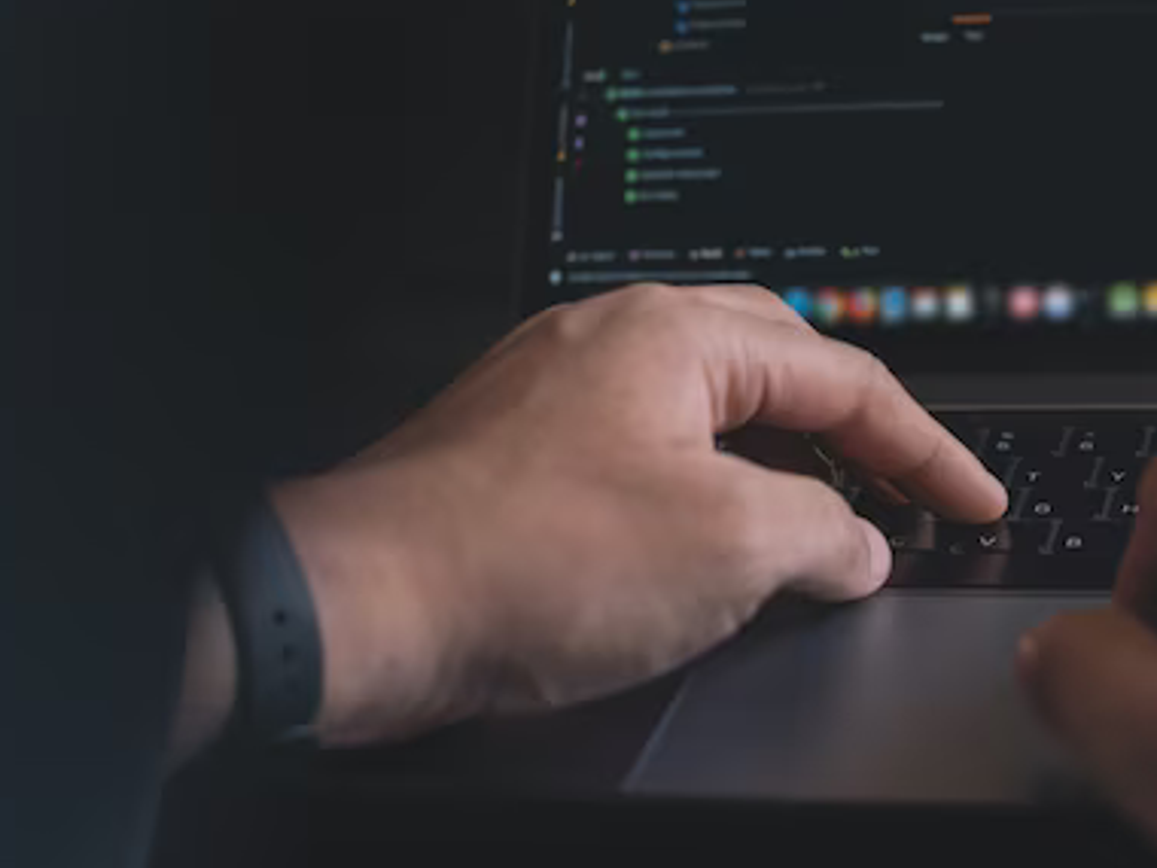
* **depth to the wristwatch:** 0.472 m
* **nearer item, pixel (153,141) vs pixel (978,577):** pixel (153,141)
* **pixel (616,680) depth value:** 0.529 m
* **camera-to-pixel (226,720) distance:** 0.488 m
